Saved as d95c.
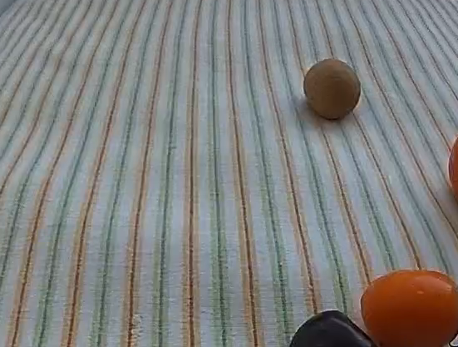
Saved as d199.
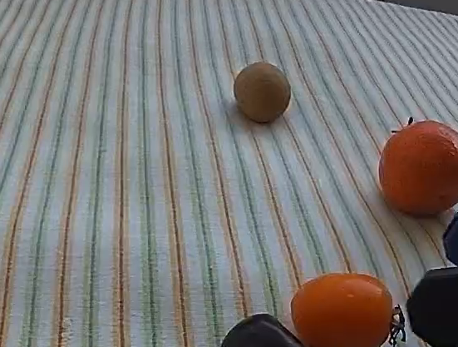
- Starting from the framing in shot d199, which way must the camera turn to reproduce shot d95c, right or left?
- Left.
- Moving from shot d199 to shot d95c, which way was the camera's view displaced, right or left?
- Left.
